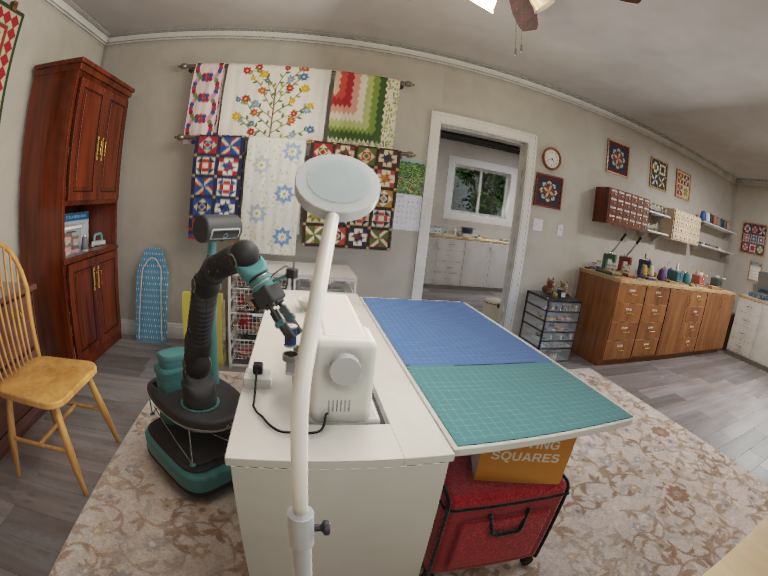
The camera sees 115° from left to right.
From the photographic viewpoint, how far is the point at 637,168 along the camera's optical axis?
11.838 ft

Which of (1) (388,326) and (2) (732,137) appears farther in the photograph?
(2) (732,137)

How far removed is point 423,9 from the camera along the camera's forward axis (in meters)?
2.123

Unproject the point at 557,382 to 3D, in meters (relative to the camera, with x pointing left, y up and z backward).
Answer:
(-0.555, -0.303, -1.109)

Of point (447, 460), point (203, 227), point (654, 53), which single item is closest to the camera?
point (447, 460)

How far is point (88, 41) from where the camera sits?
77.54 inches

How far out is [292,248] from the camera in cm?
283.9

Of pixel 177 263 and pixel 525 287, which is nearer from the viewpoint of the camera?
pixel 177 263

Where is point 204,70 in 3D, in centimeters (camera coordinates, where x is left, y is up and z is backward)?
(141.5, 171.5, -243.4)

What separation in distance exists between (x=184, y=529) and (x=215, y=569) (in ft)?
0.777

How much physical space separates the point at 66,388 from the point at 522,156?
3.803 meters

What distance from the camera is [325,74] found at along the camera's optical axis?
8.715 ft

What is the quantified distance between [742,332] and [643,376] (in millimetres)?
2499

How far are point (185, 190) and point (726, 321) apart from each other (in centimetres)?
660.9

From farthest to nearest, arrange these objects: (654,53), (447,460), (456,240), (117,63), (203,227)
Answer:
(456,240) → (117,63) → (654,53) → (203,227) → (447,460)

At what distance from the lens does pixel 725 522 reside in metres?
1.118

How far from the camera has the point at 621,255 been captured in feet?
12.468

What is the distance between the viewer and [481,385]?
1.061 metres

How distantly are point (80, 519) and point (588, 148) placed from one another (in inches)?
188.26

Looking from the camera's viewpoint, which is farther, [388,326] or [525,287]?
[525,287]

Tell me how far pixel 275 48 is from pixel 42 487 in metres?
3.326

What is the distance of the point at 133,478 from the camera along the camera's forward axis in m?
1.310

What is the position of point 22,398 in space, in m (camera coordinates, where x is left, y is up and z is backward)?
(1.421, -0.435, -0.971)
